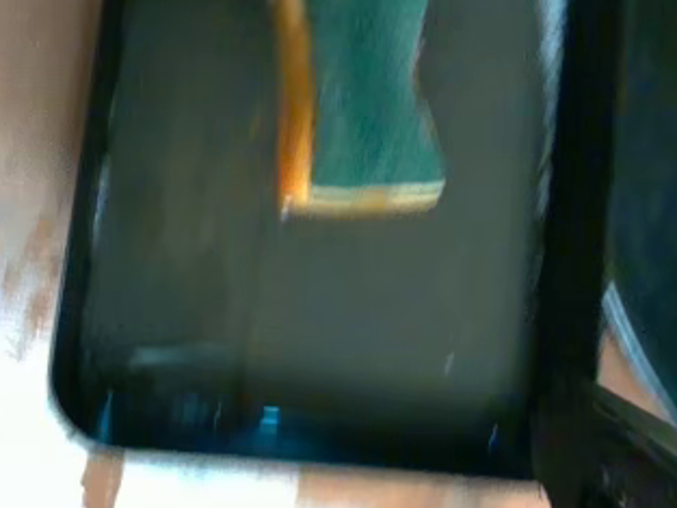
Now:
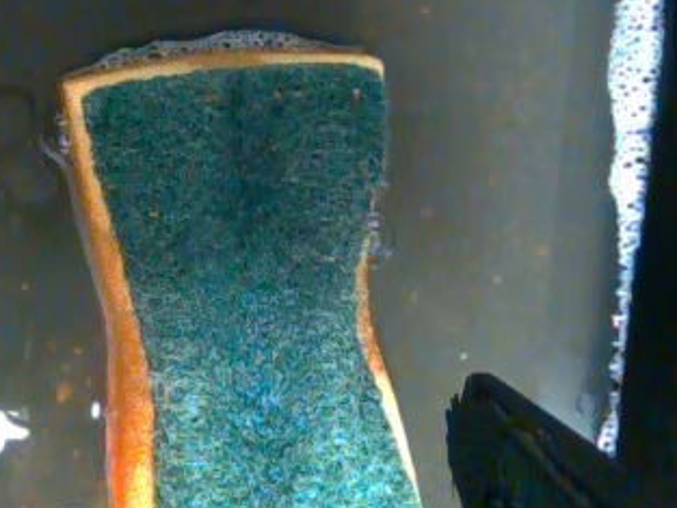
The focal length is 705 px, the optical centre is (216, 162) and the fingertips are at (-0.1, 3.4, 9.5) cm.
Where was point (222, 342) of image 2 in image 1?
[352, 70]
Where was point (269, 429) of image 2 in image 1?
[372, 115]
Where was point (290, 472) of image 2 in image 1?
[381, 138]
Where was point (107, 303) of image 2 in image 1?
[287, 63]
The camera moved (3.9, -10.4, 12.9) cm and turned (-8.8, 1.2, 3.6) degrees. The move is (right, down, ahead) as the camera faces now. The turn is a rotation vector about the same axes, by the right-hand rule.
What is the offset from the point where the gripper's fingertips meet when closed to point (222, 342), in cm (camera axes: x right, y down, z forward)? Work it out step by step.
Match in image 1: (352, 70)
Lens distortion: small
With the camera's turn undone = (352, 70) rotated by (8.8, -1.2, -3.6) degrees = (331, -51)
Shift in y = -51 − 342 = -393 px
Pixels from centre = -51 − 162 = -213 px
Depth = (focal length × move down − pixels from centre × move ahead) / shift = (705 × (-10.4) − (-213) × 12.9) / (-393) = (-7332 − (-2747.7)) / (-393) = -4584.3 / (-393) = 11.7 cm
Right of the camera = (x − centre x) × depth / focal length = (222 − 216) × 11.7 / 705 = 0.1 cm
Down from the camera = (y − centre y) × depth / focal length = (342 − 162) × 11.7 / 705 = 3.0 cm
Offset = (right, down, depth) − fingertips = (0.1, 3.0, 11.7) − (-0.1, 3.4, 9.5) = (0.2, -0.4, 2.2) cm
Between the fingers? no
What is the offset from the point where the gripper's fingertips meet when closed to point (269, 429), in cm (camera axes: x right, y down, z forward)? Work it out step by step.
Match in image 1: (372, 115)
Lens distortion: small
With the camera's turn undone = (372, 115) rotated by (8.8, -1.2, -3.6) degrees = (353, -5)
Shift in y = -5 − 429 = -434 px
Pixels from centre = -5 − 162 = -167 px
Depth = (focal length × move down − pixels from centre × move ahead) / shift = (705 × (-10.4) − (-167) × 12.9) / (-434) = (-7332 − (-2154.3)) / (-434) = -5177.7 / (-434) = 11.9 cm
Right of the camera = (x − centre x) × depth / focal length = (269 − 216) × 11.9 / 705 = 0.9 cm
Down from the camera = (y − centre y) × depth / focal length = (429 − 162) × 11.9 / 705 = 4.5 cm
Offset = (right, down, depth) − fingertips = (0.9, 4.5, 11.9) − (-0.1, 3.4, 9.5) = (1.0, 1.1, 2.4) cm
Between the fingers? no
